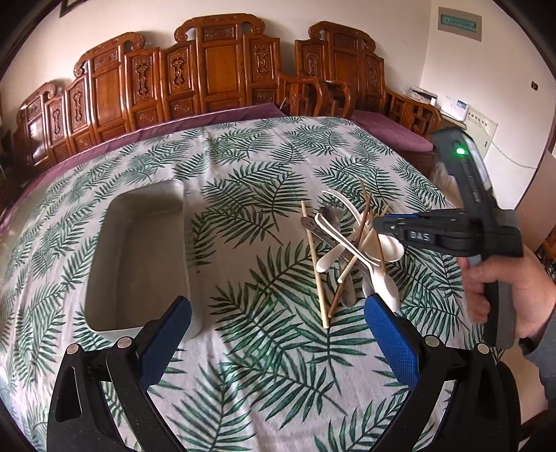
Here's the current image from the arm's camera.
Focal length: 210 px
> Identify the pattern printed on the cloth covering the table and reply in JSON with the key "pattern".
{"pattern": "green fern-like leaves on a white background"}
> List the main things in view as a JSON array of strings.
["table with a patterned cloth", "grey tray", "pile of utensils", "carved wooden seating", "black hand-held device", "person's hand", "black gripper fingers"]
> Give me the depth of the leaf-print tablecloth at x=264, y=167. Answer in cm. Tell me briefly.
It's 39.2 cm away.
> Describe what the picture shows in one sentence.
A person holds a black device over a pile of utensils on a leaf-patterned table, with an empty grey tray to the left, black gripper fingers in the foreground and carved wooden seating behind.
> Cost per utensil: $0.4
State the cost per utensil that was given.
The cost per utensil is $0.4.
